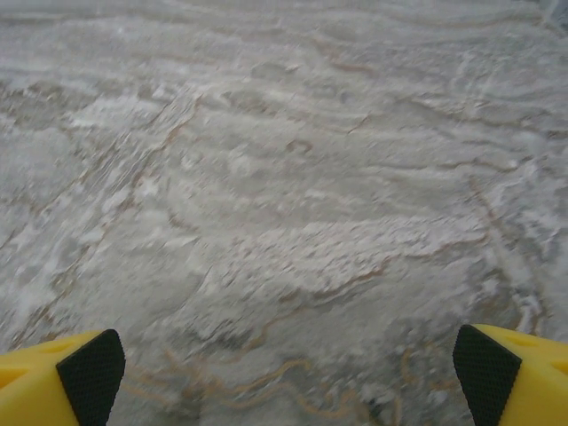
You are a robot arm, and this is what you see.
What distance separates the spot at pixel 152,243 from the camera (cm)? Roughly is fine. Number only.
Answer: 16
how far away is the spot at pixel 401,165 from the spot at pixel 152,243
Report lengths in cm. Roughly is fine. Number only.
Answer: 14
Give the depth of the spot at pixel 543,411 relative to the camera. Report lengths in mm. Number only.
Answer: 64
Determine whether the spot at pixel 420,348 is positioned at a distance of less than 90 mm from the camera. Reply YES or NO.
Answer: NO
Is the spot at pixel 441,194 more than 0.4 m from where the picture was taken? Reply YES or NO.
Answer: NO
